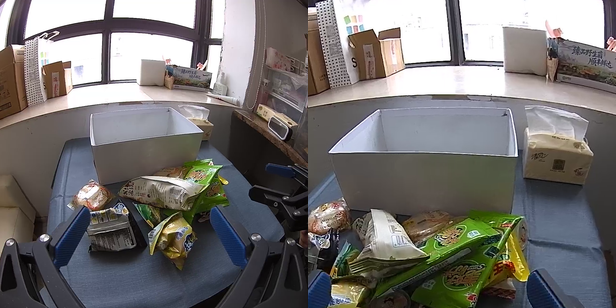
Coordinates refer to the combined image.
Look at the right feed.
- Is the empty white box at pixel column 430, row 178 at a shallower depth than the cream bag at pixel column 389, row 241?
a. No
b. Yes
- a
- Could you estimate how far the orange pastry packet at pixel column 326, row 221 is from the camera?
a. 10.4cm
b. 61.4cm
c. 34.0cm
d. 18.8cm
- c
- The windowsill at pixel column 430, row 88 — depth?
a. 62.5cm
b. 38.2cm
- a
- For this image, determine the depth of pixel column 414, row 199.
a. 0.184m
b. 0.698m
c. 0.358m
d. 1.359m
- c
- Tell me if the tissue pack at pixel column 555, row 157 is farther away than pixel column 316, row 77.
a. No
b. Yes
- a
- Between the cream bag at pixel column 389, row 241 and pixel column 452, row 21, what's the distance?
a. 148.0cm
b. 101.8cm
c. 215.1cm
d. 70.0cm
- b
